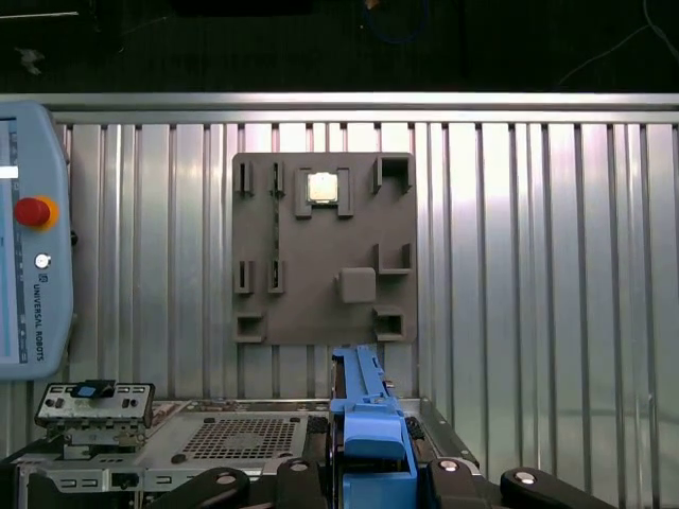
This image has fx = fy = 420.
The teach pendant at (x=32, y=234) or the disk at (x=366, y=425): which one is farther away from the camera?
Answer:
teach pendant
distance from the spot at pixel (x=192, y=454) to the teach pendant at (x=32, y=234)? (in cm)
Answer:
29.3
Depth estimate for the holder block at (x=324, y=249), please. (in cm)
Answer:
47.0
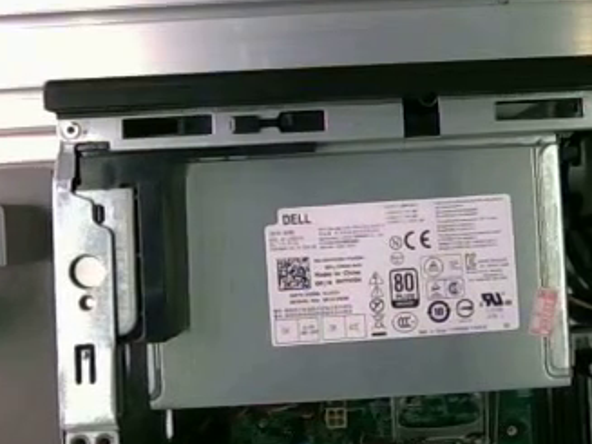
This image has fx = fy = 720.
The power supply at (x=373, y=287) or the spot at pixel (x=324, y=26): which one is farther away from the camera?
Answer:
spot at pixel (x=324, y=26)
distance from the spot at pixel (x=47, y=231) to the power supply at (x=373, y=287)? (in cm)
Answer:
22.3
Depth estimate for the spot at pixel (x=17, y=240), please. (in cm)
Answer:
35.4
